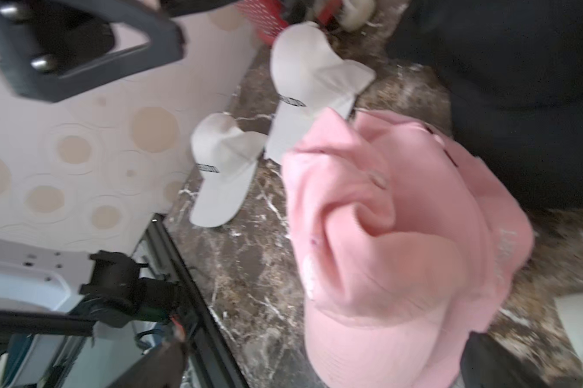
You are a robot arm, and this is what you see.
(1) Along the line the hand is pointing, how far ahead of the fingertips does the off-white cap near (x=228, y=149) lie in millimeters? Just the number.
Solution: 393
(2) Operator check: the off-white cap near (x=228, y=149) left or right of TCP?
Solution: left
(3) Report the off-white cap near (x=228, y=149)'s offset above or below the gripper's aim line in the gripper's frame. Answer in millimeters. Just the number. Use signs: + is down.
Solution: 79
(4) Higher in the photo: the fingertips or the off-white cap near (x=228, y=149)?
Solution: the off-white cap near (x=228, y=149)
